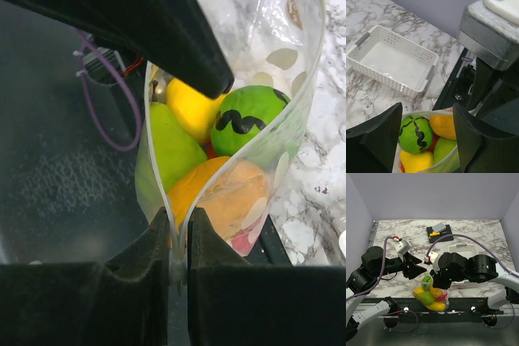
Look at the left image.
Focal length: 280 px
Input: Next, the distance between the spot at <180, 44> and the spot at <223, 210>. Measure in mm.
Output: Approx. 134 millimetres
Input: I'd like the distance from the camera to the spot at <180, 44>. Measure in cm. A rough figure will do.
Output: Approx. 6 centimetres
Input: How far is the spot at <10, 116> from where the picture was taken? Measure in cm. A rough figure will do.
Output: Approx. 57 centimetres
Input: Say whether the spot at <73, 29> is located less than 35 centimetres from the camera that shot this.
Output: No
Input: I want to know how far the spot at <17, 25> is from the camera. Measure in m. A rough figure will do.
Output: Approx. 0.54 metres
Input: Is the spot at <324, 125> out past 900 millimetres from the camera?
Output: No
